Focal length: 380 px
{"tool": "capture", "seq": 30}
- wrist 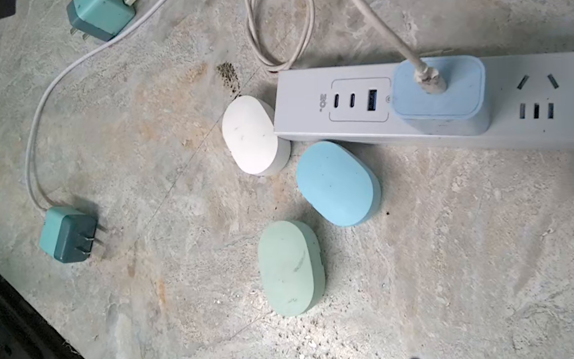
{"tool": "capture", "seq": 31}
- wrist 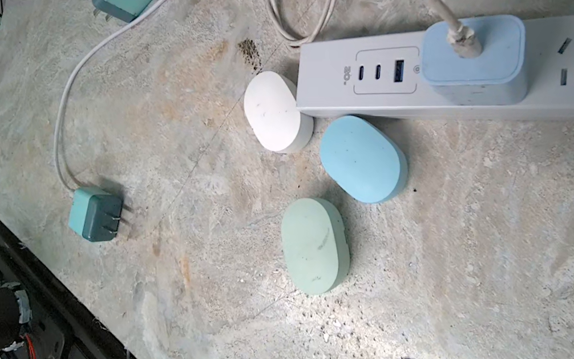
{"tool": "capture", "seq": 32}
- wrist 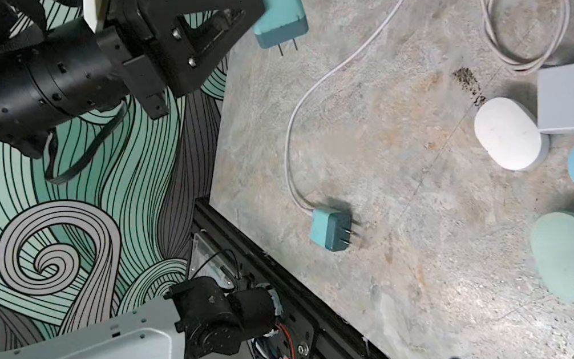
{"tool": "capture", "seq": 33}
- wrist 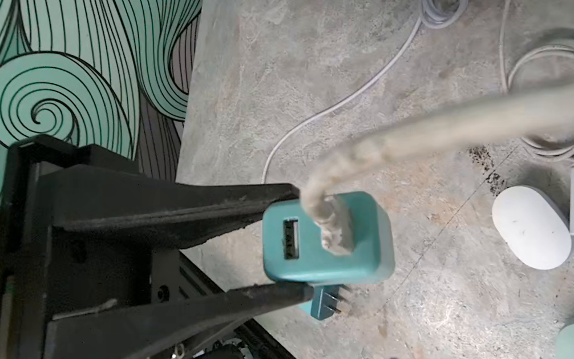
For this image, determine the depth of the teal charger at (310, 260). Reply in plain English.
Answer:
The teal charger at (310, 260) has a depth from the camera of 0.121 metres.
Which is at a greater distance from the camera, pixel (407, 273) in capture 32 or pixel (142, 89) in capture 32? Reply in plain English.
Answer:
Between pixel (407, 273) in capture 32 and pixel (142, 89) in capture 32, the greater distance from the camera belongs to pixel (407, 273) in capture 32.
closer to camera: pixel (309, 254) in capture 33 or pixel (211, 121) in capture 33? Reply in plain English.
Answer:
When pixel (309, 254) in capture 33 and pixel (211, 121) in capture 33 are compared by distance to the camera, the closer is pixel (309, 254) in capture 33.
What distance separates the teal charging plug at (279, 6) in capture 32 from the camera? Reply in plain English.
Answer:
The distance from the camera to the teal charging plug at (279, 6) in capture 32 is 0.275 metres.
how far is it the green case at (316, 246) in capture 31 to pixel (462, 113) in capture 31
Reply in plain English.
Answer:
The segment joining the green case at (316, 246) in capture 31 and pixel (462, 113) in capture 31 has a length of 0.116 metres.
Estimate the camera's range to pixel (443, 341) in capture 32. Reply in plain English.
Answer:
The distance from the camera to pixel (443, 341) in capture 32 is 0.363 metres.
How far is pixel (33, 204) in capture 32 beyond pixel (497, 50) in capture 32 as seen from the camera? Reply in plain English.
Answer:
Along the depth axis, pixel (33, 204) in capture 32 lies beyond pixel (497, 50) in capture 32 by 0.332 metres.
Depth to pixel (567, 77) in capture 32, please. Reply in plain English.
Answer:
The distance between the lens and pixel (567, 77) in capture 32 is 0.249 metres.
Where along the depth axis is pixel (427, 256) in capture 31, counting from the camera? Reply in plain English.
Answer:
The camera is separated from pixel (427, 256) in capture 31 by 0.237 metres.
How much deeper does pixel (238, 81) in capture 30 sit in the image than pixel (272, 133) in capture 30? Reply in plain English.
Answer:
From the camera, pixel (238, 81) in capture 30 is more distant than pixel (272, 133) in capture 30 by 0.058 metres.
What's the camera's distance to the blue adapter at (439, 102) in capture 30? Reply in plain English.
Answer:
The distance from the camera to the blue adapter at (439, 102) in capture 30 is 0.171 metres.
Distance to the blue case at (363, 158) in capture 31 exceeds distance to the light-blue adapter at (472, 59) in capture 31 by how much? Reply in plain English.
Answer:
With the light-blue adapter at (472, 59) in capture 31 set to zero depth, the blue case at (363, 158) in capture 31 sits at 0.075 metres.
